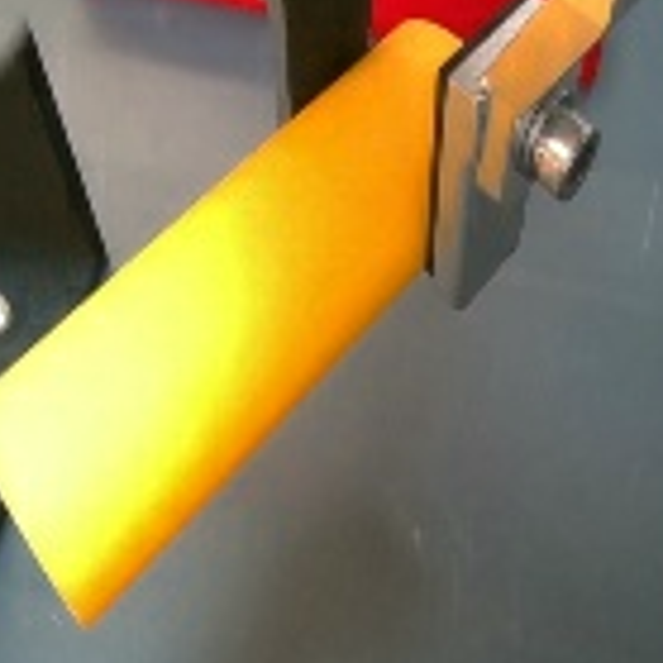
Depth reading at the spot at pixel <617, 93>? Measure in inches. ~11.2 inches
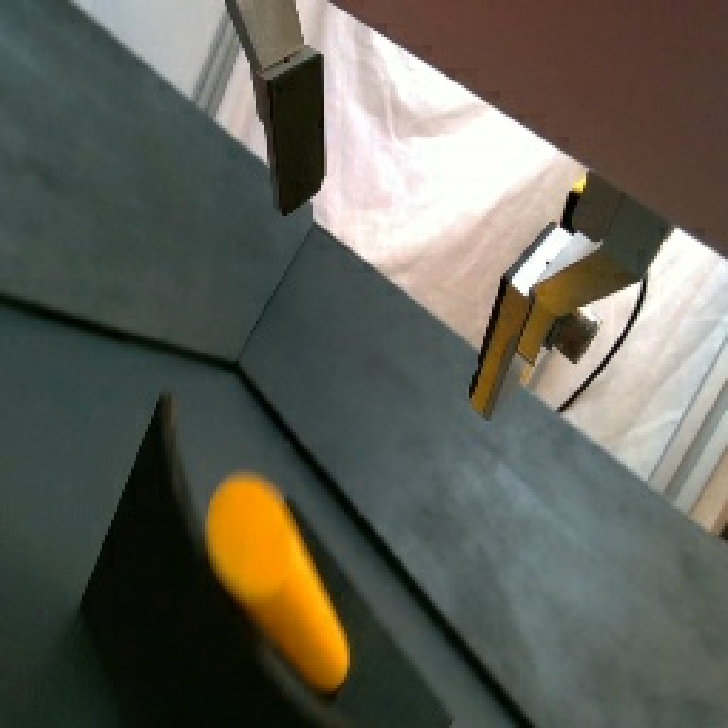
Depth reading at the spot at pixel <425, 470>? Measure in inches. ~15.5 inches
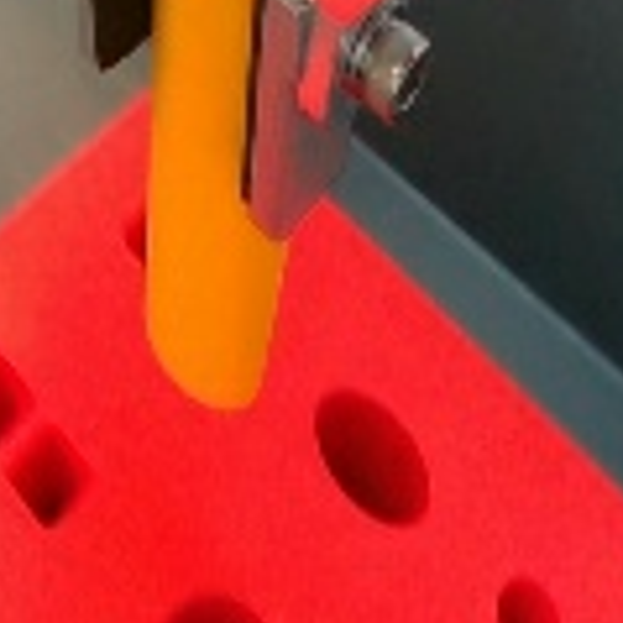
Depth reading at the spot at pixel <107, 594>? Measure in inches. ~8.4 inches
